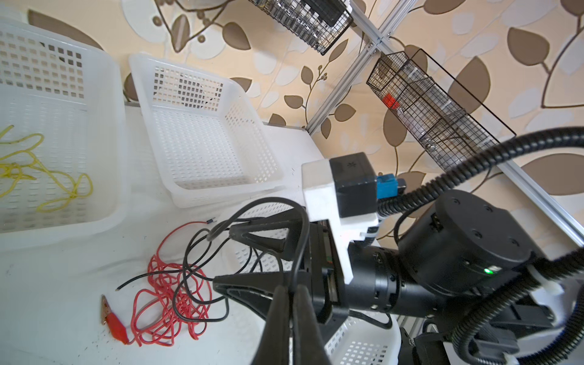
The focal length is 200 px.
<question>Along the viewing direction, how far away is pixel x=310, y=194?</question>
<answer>Pixel x=310, y=194 sits about 0.126 meters away.</answer>
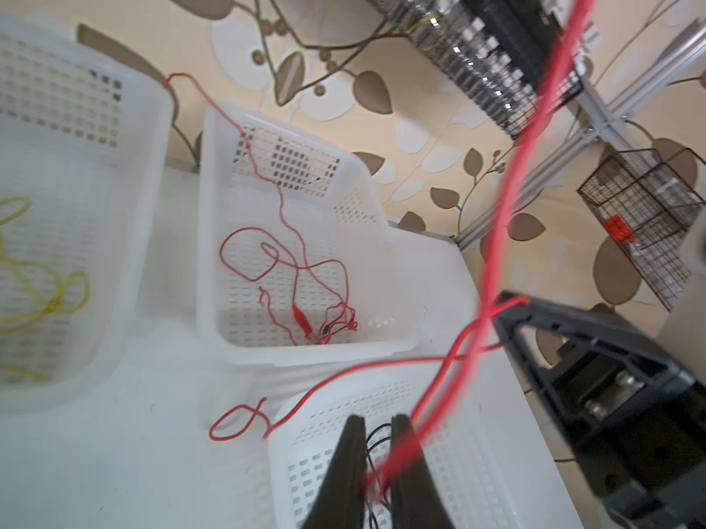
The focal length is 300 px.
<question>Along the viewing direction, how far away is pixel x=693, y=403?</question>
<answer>Pixel x=693, y=403 sits about 0.123 meters away.</answer>
